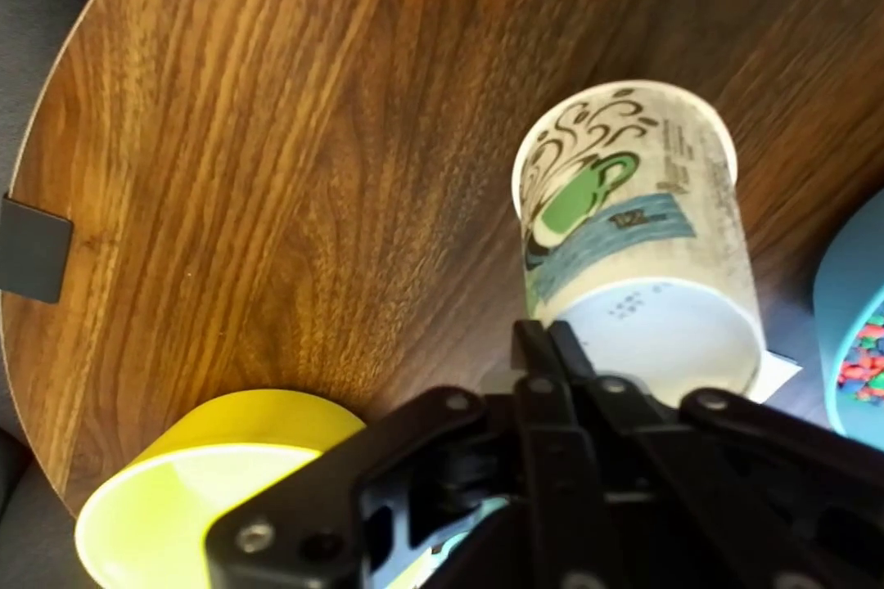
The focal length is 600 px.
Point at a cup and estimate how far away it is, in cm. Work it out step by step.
Pixel: (631, 195)
Edge pixels: (524, 262), (742, 229)
Size in the image = sqrt((742 - 524)**2 + (262 - 229)**2) = 220 px
True size ~ 6.4 cm
Distance = focal length * true size / size in the image = 600 * 6.4 / 220 = 17.5 cm
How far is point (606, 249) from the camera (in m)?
0.163
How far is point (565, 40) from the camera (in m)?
0.230
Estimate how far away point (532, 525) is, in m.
0.080
